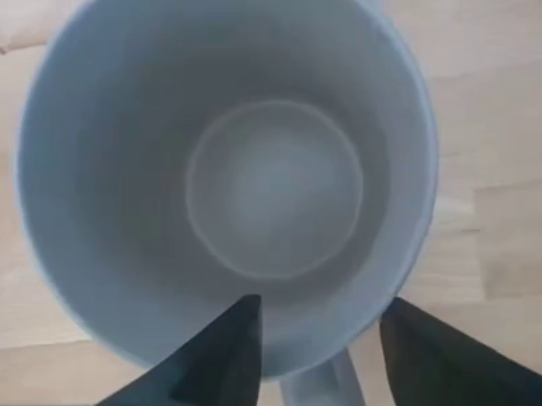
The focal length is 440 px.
Robot, how far are your fingertips from the grey mug at 230,190? Tell me briefly. 0.073 metres from the fingertips.
